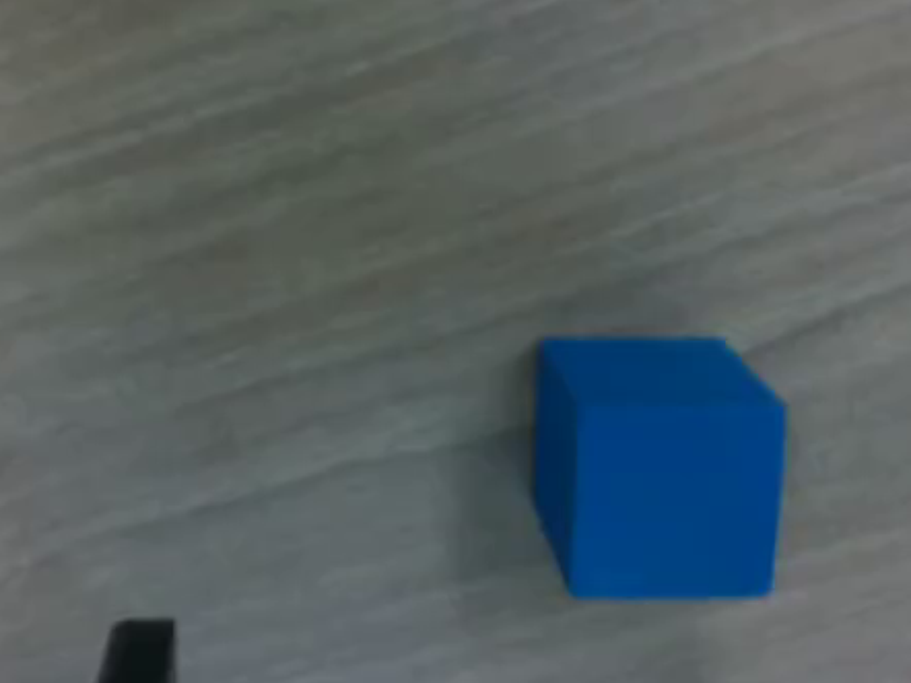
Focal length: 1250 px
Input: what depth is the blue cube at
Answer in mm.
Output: 155 millimetres
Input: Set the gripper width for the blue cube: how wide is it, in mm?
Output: 33 millimetres
